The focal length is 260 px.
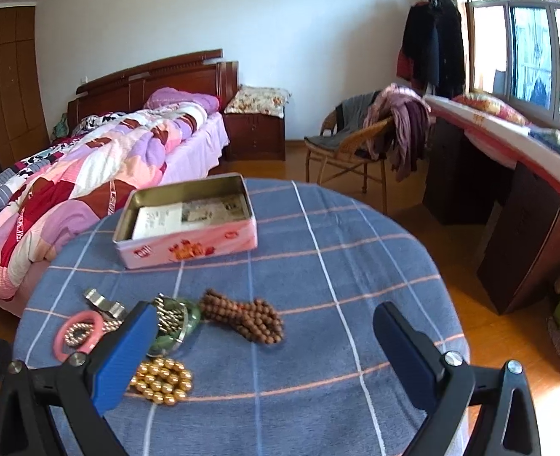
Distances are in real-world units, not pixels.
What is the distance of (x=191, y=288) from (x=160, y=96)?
2199 millimetres

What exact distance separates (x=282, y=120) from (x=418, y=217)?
1.345 m

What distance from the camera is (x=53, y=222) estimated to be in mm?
508

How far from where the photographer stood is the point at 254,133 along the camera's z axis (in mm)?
2136

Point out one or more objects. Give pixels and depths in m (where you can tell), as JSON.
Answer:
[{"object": "dark desk", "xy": [524, 213]}, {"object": "green bangle", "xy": [177, 325]}, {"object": "blue checked tablecloth", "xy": [313, 386], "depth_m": 0.191}, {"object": "brown bead string", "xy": [248, 320]}, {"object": "metal watch band", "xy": [105, 303]}, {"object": "pink bangle", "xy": [80, 333]}]

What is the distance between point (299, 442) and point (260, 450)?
0.030m

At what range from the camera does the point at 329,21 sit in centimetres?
185.2

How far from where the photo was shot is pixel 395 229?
1.197 feet

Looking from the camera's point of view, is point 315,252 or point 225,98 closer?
point 315,252

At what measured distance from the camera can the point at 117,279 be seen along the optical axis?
0.981 feet

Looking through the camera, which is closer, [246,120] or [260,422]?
[260,422]

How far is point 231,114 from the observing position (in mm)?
2045

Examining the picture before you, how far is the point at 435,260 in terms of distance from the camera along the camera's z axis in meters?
1.178

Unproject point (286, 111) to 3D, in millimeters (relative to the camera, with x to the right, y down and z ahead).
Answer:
(77, -1157, 2382)

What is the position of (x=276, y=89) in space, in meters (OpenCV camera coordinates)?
(-0.016, -1.271, 2.131)

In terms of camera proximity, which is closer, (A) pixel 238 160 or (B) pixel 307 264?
(B) pixel 307 264

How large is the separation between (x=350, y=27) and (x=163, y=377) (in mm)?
2794

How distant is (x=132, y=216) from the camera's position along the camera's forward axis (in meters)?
0.379
